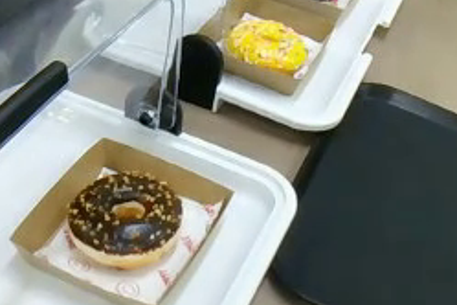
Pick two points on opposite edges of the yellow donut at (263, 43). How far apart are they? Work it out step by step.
Physical size ~ 8.7 cm
Edges: (229, 36), (304, 51)
Size in pixels = sqrt((304 - 229)**2 + (51 - 36)**2) = 76 px
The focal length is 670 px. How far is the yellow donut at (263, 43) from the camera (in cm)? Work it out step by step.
Distance = focal length * physical size / size in pixels = 670 * 8.7 / 76 = 76.7 cm
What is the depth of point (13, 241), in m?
0.499
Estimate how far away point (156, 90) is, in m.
0.589
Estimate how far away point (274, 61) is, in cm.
71.1
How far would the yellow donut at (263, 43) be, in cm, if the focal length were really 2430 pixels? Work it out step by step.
Distance = focal length * physical size / size in pixels = 2430 * 8.7 / 76 = 278.2 cm
